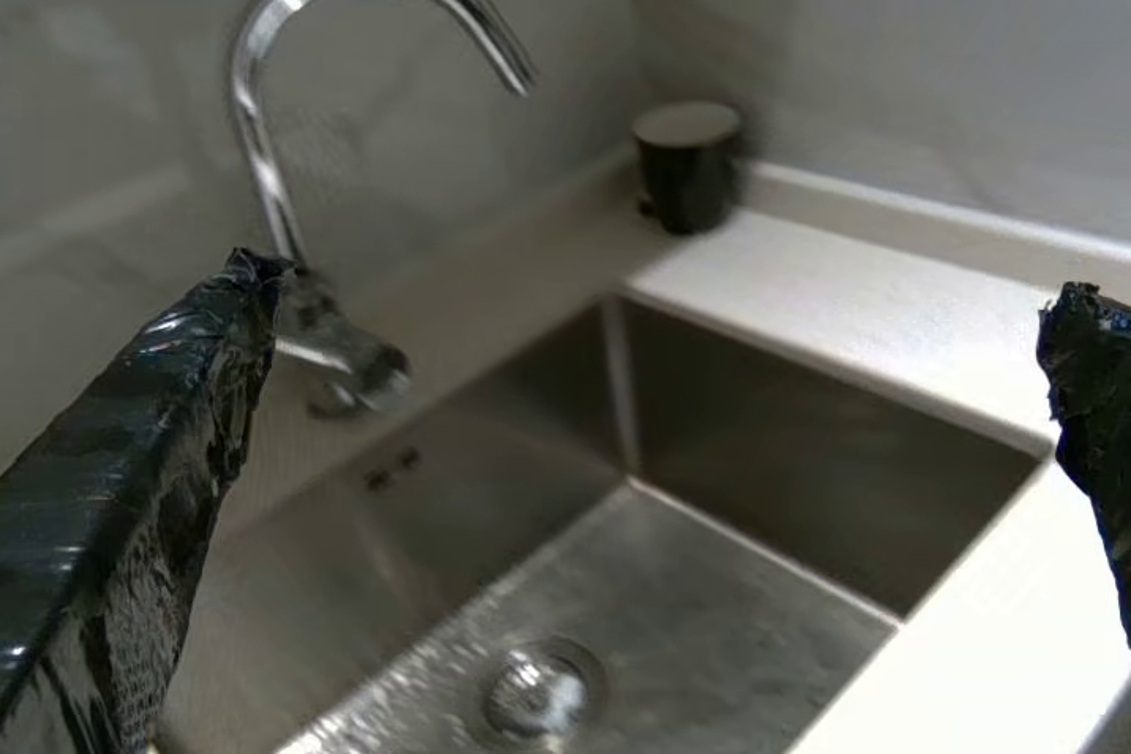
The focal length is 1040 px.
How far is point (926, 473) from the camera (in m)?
0.723
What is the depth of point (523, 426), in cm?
86.1
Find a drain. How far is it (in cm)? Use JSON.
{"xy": [545, 683], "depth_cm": 81.6}
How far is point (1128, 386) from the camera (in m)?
0.112
